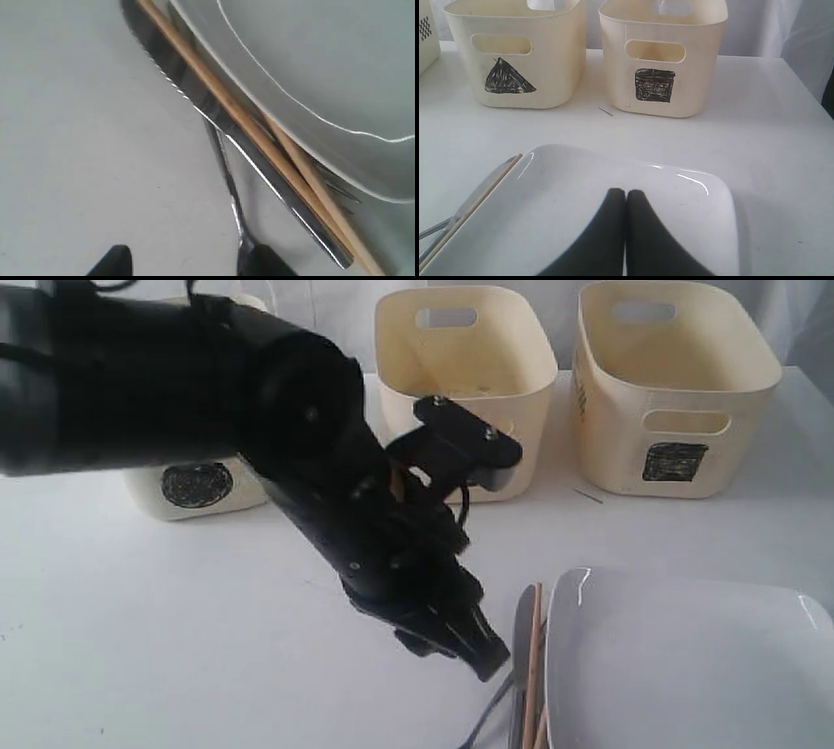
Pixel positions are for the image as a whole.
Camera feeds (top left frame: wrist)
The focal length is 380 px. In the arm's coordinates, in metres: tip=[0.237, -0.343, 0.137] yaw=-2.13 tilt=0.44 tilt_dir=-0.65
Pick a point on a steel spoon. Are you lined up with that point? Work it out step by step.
Steel spoon: pixel (230, 191)
Spot straight below the gripper: (180, 238)
Offset right in the image: about 0.030 m
Offset up in the image: about 0.027 m
Image right, in the arm's axes = (cos(yaw), sin(yaw)) = (cos(-2.13), sin(-2.13)) = (-0.531, -0.848)
Image up, in the arm's axes = (-sin(yaw), cos(yaw)) = (0.848, -0.531)
Move = offset right * image right + offset up * image up = 0.030 * (-0.531, -0.848) + 0.027 * (0.848, -0.531) = (0.007, -0.040) m
Target = tip + move = (0.237, -0.343) + (0.007, -0.040) = (0.244, -0.383) m
Length of the move = sqrt(0.007^2 + (-0.040)^2) = 0.041 m
Lined up (within 0.02 m)? 0.041 >= 0.02, so no
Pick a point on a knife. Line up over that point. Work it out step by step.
Knife: pixel (250, 149)
Spot straight below the gripper: (180, 238)
Offset right in the image: about 0.042 m
Offset up in the image: about 0.052 m
Image right, in the arm's axes = (cos(yaw), sin(yaw)) = (cos(-2.13), sin(-2.13)) = (-0.531, -0.848)
Image up, in the arm's axes = (-sin(yaw), cos(yaw)) = (0.848, -0.531)
Move = offset right * image right + offset up * image up = 0.042 * (-0.531, -0.848) + 0.052 * (0.848, -0.531) = (0.022, -0.063) m
Target = tip + move = (0.237, -0.343) + (0.022, -0.063) = (0.259, -0.406) m
Length of the move = sqrt(0.022^2 + (-0.063)^2) = 0.067 m
Lined up already (within 0.02 m)? 0.067 >= 0.02, so no
